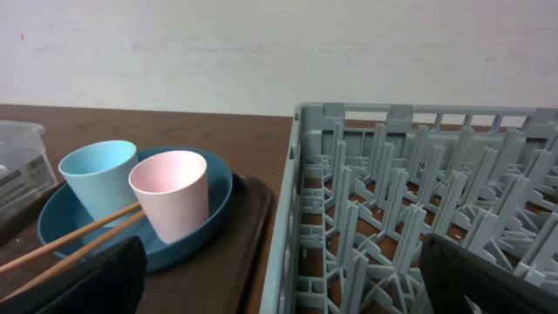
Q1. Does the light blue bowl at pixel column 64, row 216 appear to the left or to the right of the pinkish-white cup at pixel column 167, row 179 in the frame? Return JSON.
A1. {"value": "left"}

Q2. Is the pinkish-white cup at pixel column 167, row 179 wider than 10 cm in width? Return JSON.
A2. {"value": false}

